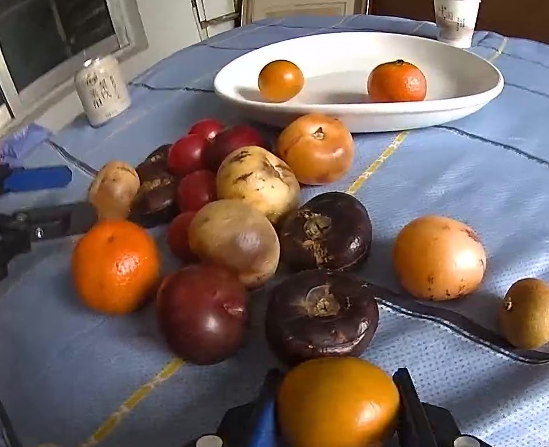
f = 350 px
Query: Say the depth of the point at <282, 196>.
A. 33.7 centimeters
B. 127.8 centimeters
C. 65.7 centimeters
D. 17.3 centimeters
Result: D. 17.3 centimeters
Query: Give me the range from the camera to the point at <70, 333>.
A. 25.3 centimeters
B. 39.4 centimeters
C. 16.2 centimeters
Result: C. 16.2 centimeters
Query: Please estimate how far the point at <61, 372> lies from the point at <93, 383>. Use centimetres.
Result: 2.5 centimeters.
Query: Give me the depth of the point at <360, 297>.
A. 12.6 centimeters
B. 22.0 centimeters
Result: A. 12.6 centimeters
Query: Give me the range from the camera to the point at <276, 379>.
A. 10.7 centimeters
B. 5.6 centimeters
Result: A. 10.7 centimeters
